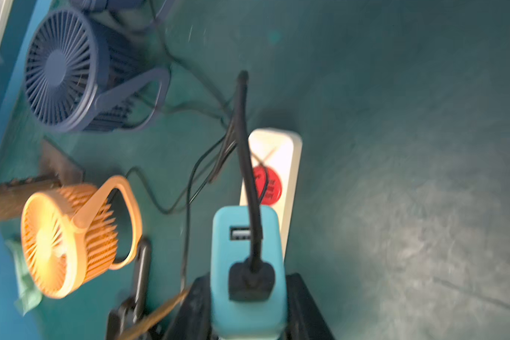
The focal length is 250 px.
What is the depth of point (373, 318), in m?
0.230
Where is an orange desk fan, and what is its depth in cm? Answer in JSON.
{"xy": [69, 236], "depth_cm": 30.9}
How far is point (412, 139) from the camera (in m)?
0.204
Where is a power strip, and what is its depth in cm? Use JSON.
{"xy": [274, 145], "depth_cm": 23.5}
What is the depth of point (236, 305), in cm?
8.3
